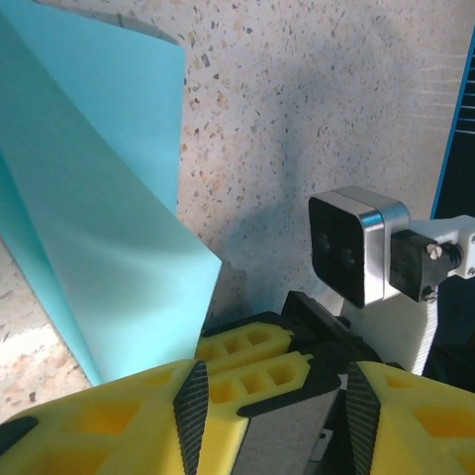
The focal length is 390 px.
The approach-axis offset between the TCP and the paper at (68,104) is 38 mm.
To line the gripper up with the paper at (68,104), it needs to move 56 mm left.
